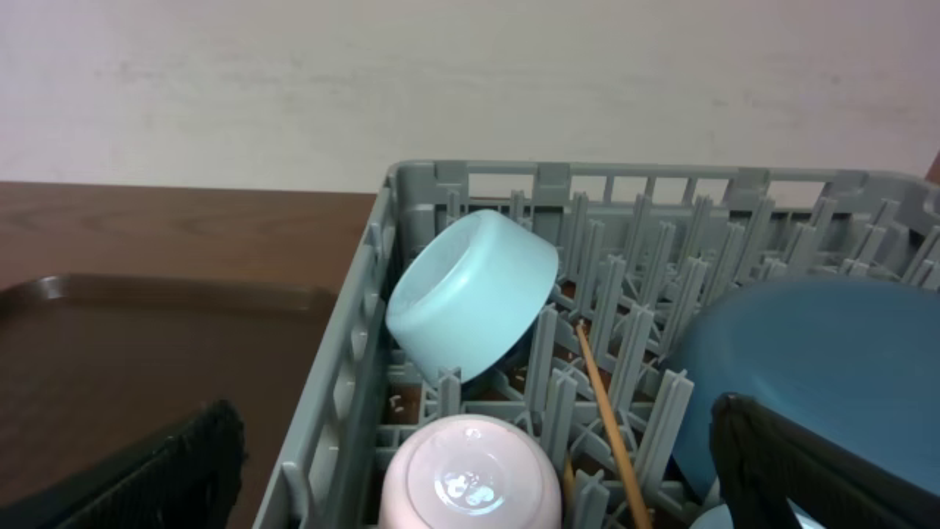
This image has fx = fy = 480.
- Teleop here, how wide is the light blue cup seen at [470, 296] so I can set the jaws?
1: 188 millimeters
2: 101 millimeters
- 2: 101 millimeters
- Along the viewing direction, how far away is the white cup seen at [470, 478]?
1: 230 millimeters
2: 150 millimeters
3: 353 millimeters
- 2: 150 millimeters
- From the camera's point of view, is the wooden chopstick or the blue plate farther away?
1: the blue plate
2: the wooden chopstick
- 2: the wooden chopstick
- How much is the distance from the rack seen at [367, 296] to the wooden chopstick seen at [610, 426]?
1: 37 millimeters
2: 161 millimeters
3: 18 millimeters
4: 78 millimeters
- 2: 161 millimeters
